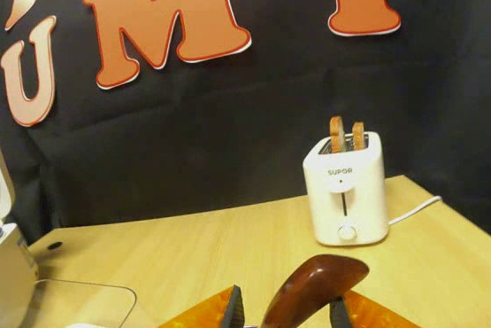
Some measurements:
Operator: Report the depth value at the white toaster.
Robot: ~39.3 cm.
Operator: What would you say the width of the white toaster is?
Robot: ~11.7 cm.
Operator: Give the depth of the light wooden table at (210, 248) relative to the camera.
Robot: ~50.4 cm.
